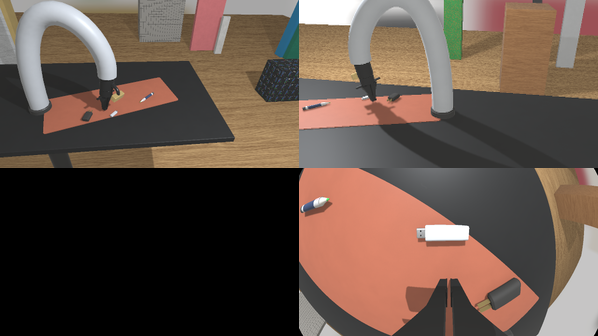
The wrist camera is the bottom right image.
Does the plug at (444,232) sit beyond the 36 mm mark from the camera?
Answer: yes
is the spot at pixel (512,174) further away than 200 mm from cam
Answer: no
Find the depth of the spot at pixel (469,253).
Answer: about 98 mm
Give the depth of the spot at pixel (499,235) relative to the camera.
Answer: about 100 mm
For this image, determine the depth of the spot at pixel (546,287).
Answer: about 169 mm
